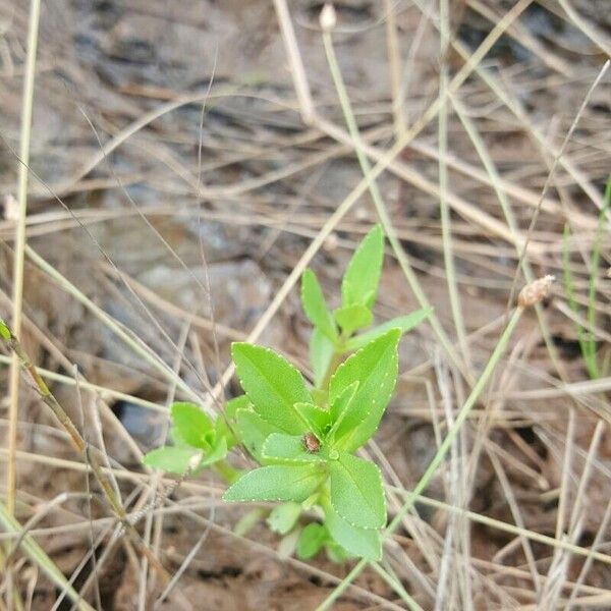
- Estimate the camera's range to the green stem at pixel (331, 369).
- 19.0 cm.
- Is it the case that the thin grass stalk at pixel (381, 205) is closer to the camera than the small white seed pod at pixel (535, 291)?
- no
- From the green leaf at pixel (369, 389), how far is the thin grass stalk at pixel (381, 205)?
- Around 8.2 cm, point to point.
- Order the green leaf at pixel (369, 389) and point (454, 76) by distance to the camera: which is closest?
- It looks like the green leaf at pixel (369, 389) is nearer.
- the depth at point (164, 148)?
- Approximately 23.6 cm.
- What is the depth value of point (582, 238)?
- 22.6 cm.
